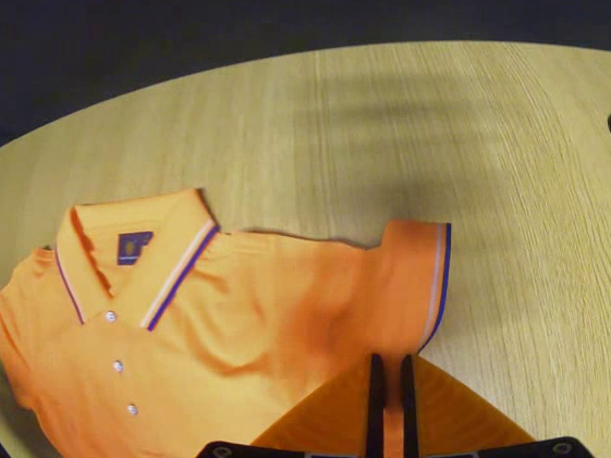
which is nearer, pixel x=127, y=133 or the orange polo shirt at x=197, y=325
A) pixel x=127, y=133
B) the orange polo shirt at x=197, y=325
B
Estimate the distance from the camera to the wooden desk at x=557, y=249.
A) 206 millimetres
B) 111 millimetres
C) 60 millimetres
A
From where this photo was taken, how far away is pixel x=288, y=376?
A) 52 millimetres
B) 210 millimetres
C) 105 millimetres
B
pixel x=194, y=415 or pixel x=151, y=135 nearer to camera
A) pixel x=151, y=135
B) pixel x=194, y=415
B
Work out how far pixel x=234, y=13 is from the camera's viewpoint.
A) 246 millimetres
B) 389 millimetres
A
